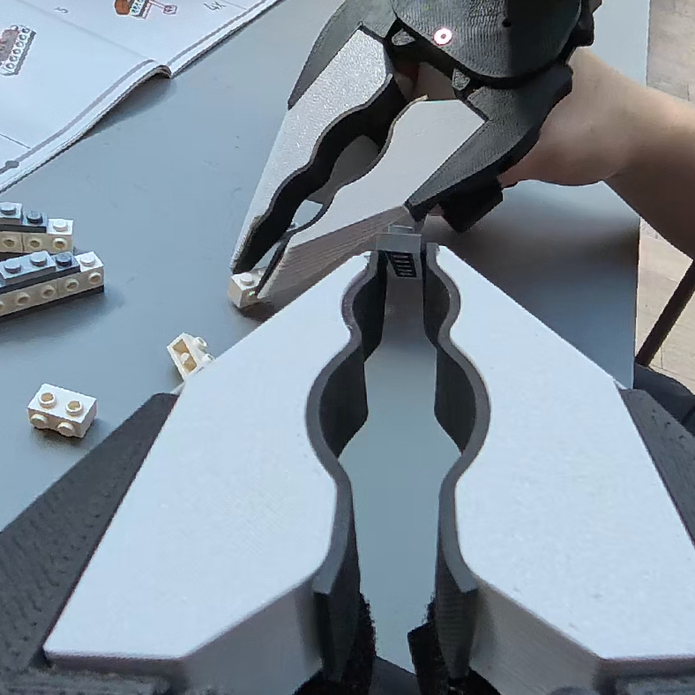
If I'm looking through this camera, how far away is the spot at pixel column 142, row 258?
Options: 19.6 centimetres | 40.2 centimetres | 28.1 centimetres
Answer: 28.1 centimetres
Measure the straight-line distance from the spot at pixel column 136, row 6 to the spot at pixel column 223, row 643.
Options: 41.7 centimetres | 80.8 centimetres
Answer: 41.7 centimetres
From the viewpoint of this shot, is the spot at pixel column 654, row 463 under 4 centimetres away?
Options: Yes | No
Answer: No
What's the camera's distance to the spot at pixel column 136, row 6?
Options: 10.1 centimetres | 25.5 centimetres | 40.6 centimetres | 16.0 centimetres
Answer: 40.6 centimetres
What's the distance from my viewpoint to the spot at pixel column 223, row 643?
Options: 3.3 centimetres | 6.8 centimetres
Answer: 6.8 centimetres
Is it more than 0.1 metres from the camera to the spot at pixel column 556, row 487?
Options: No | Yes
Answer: No
